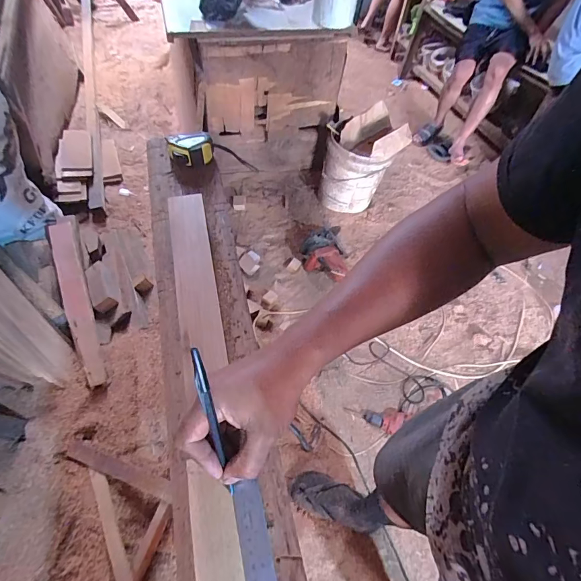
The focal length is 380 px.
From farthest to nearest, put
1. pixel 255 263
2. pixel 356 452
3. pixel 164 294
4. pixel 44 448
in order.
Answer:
pixel 255 263 > pixel 356 452 > pixel 44 448 > pixel 164 294

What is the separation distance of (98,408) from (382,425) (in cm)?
87.9

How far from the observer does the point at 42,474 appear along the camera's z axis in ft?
2.825

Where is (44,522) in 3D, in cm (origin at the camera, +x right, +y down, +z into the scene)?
(-53.5, 50.3, 79.7)

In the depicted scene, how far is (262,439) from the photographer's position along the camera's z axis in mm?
319

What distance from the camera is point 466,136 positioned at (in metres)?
2.120

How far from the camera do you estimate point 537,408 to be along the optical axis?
0.866 ft

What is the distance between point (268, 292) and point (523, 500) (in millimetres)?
1303

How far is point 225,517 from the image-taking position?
1.120ft

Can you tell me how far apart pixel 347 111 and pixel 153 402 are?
89.19 inches

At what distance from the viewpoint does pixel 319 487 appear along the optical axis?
111.2 cm

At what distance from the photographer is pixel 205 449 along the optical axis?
12.84 inches

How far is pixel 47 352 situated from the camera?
100.4cm

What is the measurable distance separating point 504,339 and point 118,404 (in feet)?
4.702

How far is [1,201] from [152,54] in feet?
5.870

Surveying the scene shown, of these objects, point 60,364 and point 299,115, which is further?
point 299,115

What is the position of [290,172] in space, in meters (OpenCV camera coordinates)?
(0.000, -0.625, 2.035)

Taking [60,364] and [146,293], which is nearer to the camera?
[60,364]

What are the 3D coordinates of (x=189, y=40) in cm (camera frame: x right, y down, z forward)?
(-34.5, -85.6, 131.0)

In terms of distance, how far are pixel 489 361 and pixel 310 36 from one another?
1.388m

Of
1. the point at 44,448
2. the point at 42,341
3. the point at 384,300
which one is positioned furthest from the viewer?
the point at 42,341

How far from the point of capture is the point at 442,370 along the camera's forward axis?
4.824 ft

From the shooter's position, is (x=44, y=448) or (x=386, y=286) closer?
(x=386, y=286)
